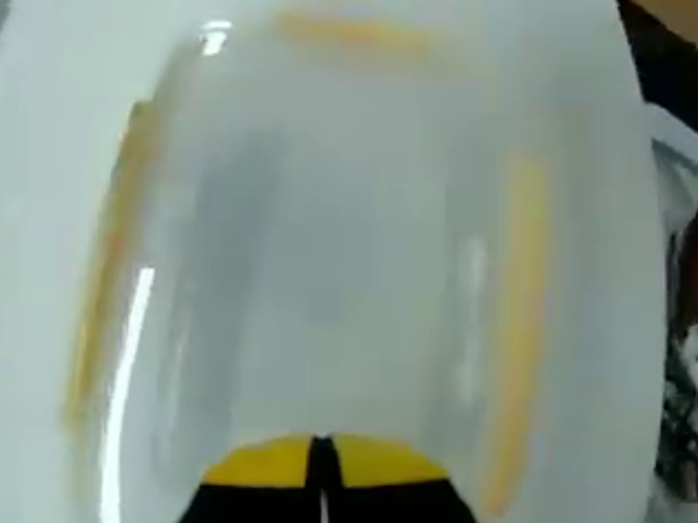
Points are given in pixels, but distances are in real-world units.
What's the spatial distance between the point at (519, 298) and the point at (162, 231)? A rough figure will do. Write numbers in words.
nineteen centimetres
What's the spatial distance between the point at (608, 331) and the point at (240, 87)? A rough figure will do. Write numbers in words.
twenty-six centimetres
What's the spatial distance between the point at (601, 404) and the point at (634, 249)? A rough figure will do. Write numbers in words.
ten centimetres
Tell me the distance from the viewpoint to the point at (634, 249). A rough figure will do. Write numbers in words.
twenty-six centimetres
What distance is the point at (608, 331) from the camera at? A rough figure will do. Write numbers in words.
twenty-four centimetres
